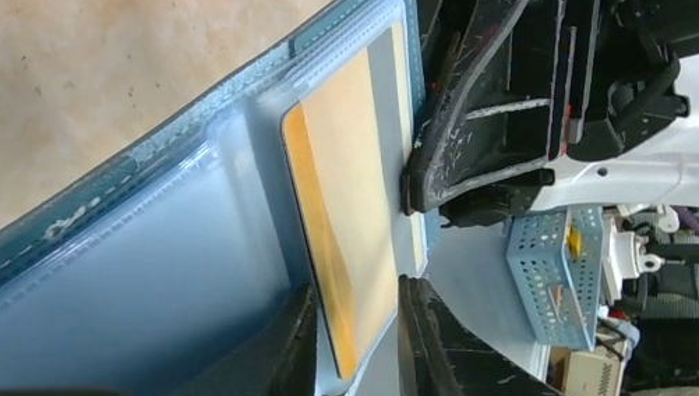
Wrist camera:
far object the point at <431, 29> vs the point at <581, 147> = The point at <581, 147>
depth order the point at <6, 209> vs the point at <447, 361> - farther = The point at <6, 209>
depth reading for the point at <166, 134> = 0.104m
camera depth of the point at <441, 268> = 0.660m
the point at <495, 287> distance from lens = 0.803m
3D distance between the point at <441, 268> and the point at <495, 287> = 0.178m
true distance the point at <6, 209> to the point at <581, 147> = 0.296m
